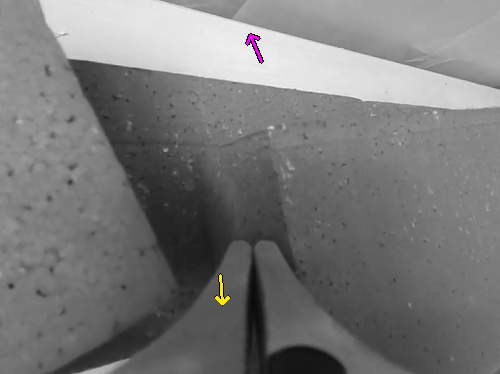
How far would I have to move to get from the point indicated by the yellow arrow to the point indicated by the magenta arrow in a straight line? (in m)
about 0.280 metres
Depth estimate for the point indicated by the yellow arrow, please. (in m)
about 0.081 metres
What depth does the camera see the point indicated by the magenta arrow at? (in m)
about 0.323 metres
